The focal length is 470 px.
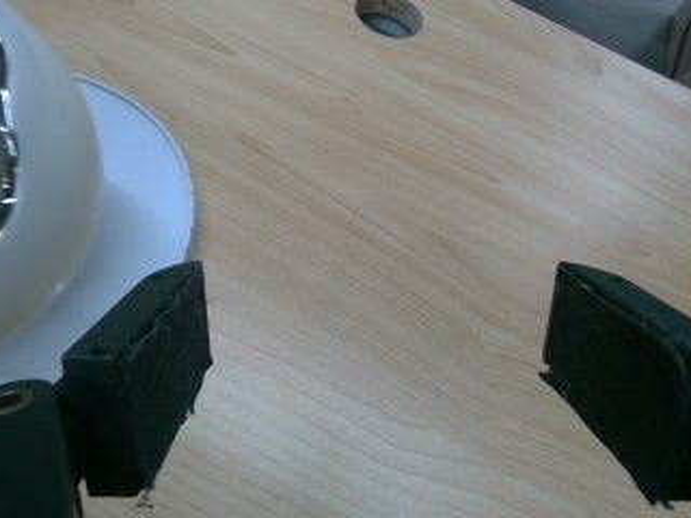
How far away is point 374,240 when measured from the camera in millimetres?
240

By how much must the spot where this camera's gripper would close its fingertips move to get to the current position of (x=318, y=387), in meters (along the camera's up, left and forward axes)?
(-0.049, 0.018, 0.089)

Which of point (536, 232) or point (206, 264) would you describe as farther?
point (536, 232)

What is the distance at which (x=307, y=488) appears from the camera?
18.3 cm

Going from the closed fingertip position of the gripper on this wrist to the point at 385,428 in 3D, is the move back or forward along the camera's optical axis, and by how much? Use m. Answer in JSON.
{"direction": "forward", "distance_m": 0.087}

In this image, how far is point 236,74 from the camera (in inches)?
10.67

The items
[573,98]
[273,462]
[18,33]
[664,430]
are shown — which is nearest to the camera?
[664,430]

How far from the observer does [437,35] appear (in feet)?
1.061

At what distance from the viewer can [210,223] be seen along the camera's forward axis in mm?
226

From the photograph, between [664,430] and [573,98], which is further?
[573,98]

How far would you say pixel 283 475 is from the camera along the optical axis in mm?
183

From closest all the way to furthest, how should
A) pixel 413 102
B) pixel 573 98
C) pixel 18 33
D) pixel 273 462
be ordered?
pixel 18 33, pixel 273 462, pixel 413 102, pixel 573 98

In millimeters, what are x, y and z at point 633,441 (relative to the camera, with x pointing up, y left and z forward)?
(-29, -46, 75)

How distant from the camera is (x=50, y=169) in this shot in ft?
0.404

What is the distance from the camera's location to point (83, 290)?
0.619ft

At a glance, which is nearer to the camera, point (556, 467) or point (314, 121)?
point (556, 467)

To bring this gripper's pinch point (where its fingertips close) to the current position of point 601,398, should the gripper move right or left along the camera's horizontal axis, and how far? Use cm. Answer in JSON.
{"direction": "right", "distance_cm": 3.8}

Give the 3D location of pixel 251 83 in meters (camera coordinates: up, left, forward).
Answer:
(0.102, 0.054, 0.271)

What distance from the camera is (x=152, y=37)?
0.888 ft

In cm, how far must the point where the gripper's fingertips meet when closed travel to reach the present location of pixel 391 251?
12.9

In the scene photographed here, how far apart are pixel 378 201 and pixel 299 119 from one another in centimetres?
6.7

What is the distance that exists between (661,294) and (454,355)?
13.3 centimetres

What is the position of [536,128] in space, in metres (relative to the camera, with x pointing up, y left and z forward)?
(0.084, -0.122, 0.302)

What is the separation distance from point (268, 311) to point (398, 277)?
0.066m

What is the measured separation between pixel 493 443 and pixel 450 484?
0.027 meters

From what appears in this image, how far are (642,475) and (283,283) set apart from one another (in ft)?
0.544

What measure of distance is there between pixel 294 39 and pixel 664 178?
0.830ft
